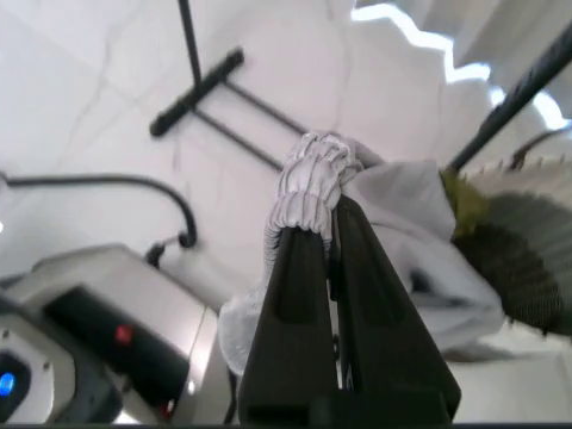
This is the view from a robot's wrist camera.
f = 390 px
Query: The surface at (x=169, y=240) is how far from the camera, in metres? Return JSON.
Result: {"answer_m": 1.006}
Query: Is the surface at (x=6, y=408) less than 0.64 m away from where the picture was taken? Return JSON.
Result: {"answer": true}
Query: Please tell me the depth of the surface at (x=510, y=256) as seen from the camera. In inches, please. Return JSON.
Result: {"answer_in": 37.7}
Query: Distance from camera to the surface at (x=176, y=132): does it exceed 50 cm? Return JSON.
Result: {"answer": true}
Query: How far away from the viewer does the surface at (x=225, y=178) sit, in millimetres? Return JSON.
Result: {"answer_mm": 1096}
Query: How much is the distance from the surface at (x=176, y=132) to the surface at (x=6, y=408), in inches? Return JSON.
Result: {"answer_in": 33.8}
